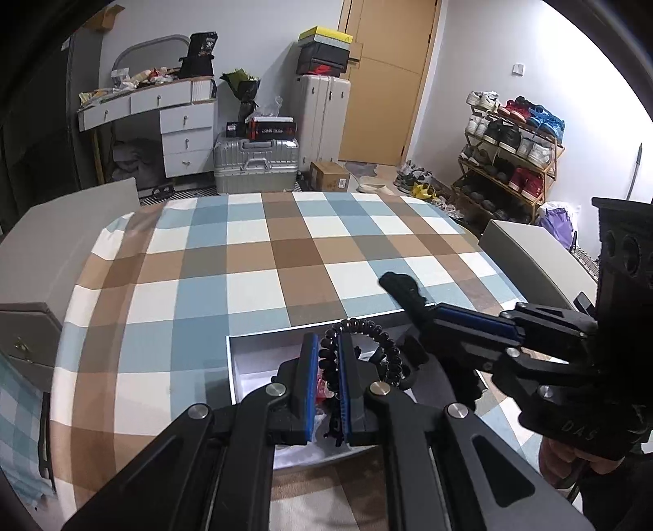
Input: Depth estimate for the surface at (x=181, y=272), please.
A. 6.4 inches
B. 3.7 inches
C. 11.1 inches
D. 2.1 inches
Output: C
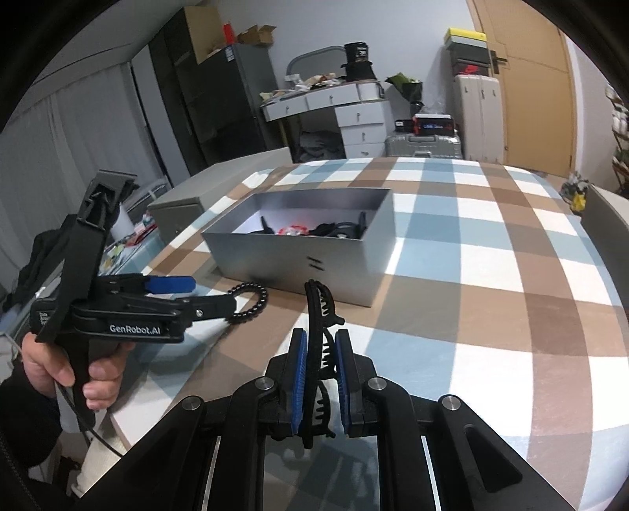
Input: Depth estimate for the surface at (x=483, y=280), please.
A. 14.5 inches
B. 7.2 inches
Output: B
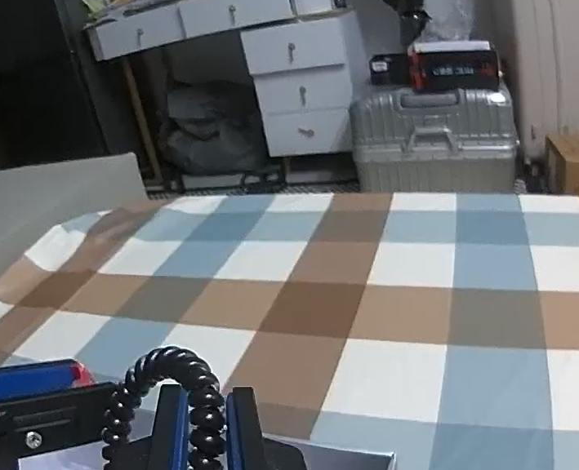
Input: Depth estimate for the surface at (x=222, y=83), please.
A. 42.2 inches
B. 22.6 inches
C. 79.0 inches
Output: C
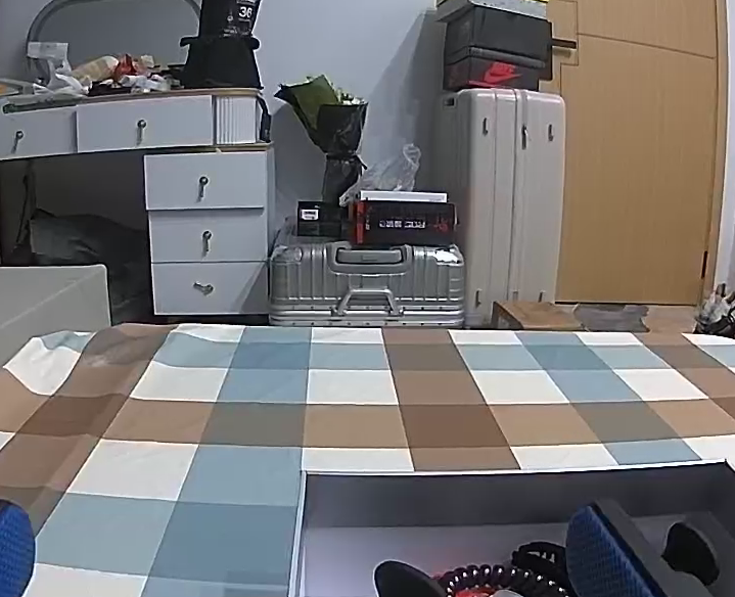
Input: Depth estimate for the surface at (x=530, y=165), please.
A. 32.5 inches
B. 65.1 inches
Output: B
